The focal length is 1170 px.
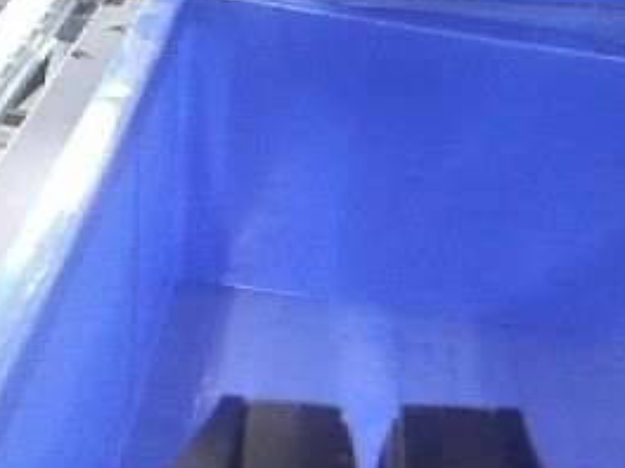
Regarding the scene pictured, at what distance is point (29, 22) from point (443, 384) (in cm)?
50.9

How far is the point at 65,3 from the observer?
3.313 ft

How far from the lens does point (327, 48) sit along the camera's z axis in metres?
0.584

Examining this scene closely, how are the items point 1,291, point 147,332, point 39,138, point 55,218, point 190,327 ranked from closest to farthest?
point 1,291, point 55,218, point 147,332, point 190,327, point 39,138

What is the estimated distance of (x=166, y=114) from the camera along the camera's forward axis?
55.2 cm

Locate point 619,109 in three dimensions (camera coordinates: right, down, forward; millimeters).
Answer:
(155, -63, 589)

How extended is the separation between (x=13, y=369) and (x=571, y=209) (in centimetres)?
37.4

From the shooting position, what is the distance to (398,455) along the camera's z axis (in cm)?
10.3

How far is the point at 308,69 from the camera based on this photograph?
59.0 cm

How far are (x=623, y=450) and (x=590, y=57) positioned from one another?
0.196m

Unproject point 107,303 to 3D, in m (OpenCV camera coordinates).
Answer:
(-0.077, 0.026, 0.441)

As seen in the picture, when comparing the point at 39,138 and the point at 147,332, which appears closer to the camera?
the point at 147,332

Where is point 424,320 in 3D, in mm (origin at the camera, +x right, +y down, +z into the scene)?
(63, 48, 649)

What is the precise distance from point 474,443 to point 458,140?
50.3 centimetres

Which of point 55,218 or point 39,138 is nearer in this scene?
point 55,218

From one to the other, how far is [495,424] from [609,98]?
0.503 m

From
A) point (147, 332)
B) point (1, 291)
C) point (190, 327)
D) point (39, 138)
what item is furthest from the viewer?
point (39, 138)

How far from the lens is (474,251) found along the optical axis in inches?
24.80

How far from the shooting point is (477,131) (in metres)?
0.598

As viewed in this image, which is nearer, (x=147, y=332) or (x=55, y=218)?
(x=55, y=218)

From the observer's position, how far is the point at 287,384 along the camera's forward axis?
1.935 ft

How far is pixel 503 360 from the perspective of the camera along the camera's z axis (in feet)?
2.061

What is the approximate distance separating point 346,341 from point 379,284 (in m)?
0.039
